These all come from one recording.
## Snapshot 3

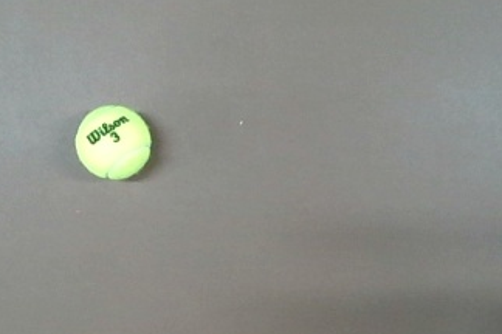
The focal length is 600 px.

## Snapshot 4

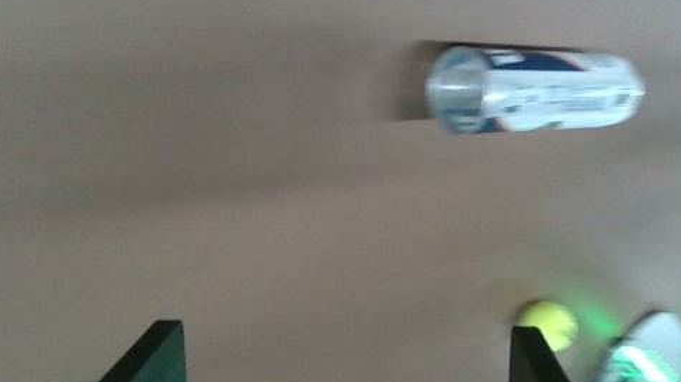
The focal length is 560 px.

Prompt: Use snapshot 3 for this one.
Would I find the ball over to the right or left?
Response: left

